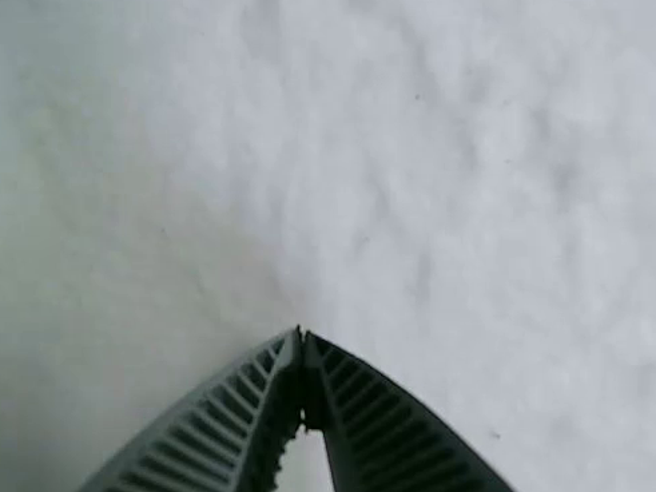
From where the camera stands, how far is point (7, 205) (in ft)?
0.438

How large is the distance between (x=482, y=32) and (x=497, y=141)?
2.0cm

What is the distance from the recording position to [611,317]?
120 mm

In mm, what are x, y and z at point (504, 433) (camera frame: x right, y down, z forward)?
(36, 39, 128)

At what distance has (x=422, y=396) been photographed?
12.8cm

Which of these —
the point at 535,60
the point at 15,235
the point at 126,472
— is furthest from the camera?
the point at 15,235

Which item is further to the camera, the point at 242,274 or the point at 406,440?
the point at 242,274

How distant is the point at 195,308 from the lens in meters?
0.132

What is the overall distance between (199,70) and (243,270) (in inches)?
1.65

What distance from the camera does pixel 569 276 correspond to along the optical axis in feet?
0.391

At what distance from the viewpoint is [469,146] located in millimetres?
117

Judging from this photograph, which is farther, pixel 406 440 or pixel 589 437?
pixel 589 437

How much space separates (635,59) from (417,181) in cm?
4.4

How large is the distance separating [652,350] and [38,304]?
13.0 centimetres

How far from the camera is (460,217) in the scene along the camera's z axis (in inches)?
4.72

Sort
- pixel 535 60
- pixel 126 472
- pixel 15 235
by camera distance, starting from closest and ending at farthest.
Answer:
pixel 126 472, pixel 535 60, pixel 15 235

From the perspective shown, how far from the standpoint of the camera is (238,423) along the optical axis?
0.098 meters

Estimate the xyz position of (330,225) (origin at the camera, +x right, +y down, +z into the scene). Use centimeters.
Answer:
(0.1, -0.4, 12.4)

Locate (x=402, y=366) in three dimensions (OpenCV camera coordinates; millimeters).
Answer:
(16, 25, 128)

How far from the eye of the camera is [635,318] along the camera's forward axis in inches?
4.69

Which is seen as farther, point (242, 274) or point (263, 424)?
point (242, 274)

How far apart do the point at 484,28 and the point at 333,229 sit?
1.88 inches
